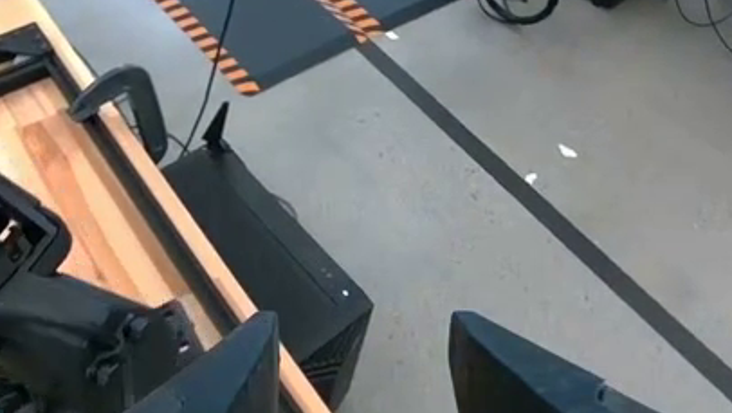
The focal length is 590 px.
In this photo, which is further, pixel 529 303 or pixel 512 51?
pixel 512 51

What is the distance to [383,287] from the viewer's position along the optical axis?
151.3 centimetres

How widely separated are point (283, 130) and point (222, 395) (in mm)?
1747

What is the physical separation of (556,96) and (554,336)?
85.9 centimetres

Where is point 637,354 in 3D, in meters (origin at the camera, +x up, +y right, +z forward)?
(-0.367, 0.668, 1.488)

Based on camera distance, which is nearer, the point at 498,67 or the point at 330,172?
the point at 330,172

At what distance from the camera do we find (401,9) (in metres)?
2.163

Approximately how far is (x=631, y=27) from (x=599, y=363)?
1.351 m

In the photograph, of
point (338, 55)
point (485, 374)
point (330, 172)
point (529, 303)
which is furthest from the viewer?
point (338, 55)

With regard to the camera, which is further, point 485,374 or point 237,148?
point 237,148

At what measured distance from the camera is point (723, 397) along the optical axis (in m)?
1.451

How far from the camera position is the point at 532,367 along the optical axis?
82mm

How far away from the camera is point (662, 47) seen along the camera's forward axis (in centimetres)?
219.0

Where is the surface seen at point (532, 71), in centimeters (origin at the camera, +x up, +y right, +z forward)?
(45.4, 55.7, 204.4)

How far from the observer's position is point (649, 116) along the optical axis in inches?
78.17

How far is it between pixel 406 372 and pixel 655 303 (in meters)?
0.697

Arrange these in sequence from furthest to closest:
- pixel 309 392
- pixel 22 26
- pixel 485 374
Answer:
pixel 22 26
pixel 309 392
pixel 485 374

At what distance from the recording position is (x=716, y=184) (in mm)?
1848

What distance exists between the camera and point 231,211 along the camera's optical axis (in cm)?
101.9

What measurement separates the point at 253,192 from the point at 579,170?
3.750 ft

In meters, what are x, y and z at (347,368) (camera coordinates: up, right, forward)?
(-0.316, -0.038, 1.128)

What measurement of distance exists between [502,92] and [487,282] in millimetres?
714

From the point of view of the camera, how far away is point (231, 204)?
102.7cm
